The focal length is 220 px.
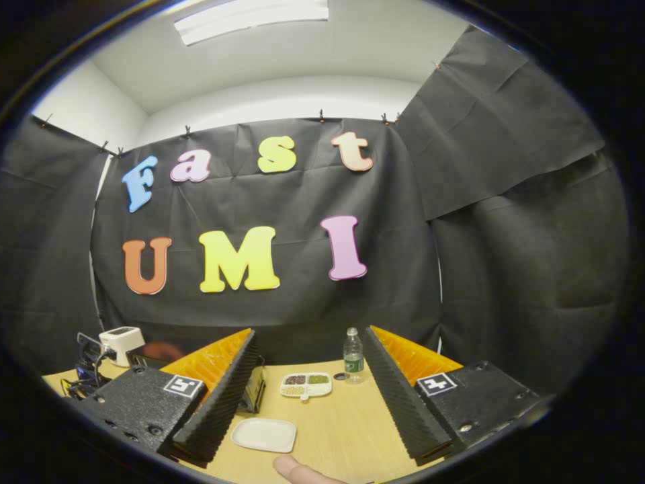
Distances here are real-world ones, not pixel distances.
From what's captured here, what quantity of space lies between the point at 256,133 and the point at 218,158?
0.922ft

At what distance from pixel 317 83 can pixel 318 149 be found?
88.9 centimetres

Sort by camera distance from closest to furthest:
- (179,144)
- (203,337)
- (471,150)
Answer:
(471,150) → (203,337) → (179,144)

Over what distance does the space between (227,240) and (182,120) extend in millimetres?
1090

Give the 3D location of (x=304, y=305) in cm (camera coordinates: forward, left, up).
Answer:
(85.2, 7.3, -29.7)

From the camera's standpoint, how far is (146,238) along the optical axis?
81.4cm

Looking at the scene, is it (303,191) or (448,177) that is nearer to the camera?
(448,177)

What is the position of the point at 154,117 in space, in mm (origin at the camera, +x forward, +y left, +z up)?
(1003, 1290, 1147)

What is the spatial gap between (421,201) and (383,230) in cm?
27.6

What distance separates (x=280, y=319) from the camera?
825mm

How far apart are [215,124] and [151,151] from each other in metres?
0.466

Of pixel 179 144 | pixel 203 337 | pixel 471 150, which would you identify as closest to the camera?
pixel 471 150

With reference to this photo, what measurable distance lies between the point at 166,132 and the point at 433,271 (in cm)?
182.5

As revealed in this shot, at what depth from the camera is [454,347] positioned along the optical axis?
2.296 feet

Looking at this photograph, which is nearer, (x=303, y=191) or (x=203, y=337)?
(x=203, y=337)

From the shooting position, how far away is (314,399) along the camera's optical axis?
463 millimetres

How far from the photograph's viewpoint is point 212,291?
82.8 centimetres

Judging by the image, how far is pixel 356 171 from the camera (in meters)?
1.051

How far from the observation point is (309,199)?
0.987 metres

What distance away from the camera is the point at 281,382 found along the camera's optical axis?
22.12 inches

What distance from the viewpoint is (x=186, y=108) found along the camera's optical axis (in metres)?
1.052

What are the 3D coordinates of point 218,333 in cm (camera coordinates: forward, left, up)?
(75.4, 43.0, -43.9)

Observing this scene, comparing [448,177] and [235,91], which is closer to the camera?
[448,177]
